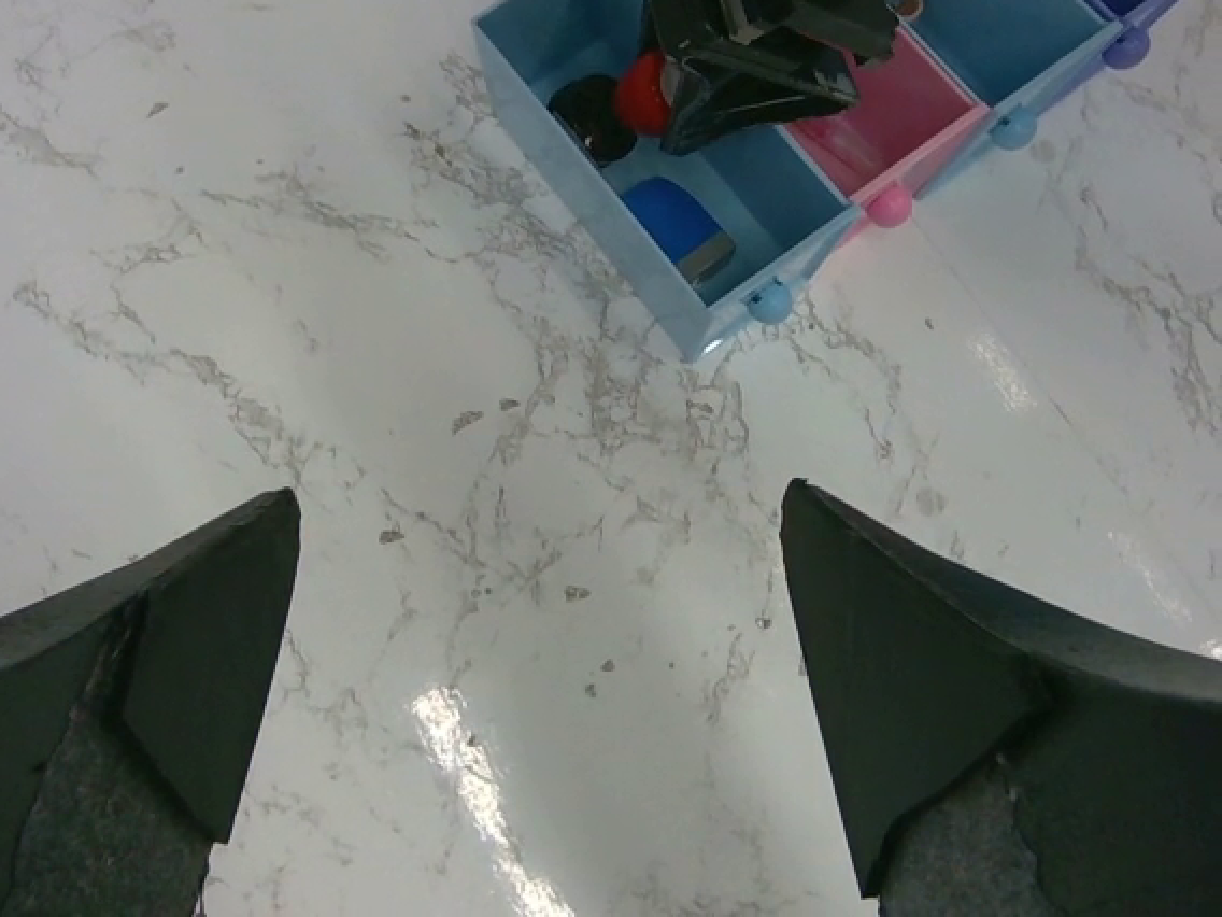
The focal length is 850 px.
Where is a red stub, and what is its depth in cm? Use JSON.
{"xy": [642, 104], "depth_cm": 34.4}
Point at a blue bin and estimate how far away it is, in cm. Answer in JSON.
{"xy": [564, 29], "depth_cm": 40.4}
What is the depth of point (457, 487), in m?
0.38
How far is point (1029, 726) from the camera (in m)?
0.07
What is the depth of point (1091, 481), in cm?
38.4
